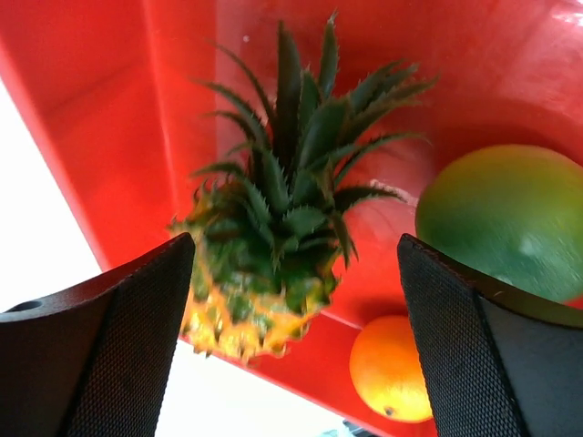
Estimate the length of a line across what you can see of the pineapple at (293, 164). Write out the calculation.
True span ~ 17.2 cm
Edges: (235, 359), (334, 31)
Span in pixels = sqrt((334 - 235)**2 + (359 - 31)**2) = 343 px
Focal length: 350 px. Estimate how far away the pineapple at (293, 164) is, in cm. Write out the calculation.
Distance from the camera = focal length * true span / span in pixels = 350 * 17.2 / 343 = 17.6 cm
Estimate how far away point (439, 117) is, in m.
0.164
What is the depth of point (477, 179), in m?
0.142
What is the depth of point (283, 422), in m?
0.606
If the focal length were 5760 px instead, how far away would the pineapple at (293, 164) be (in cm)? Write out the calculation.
Distance from the camera = focal length * true span / span in pixels = 5760 * 17.2 / 343 = 288.8 cm
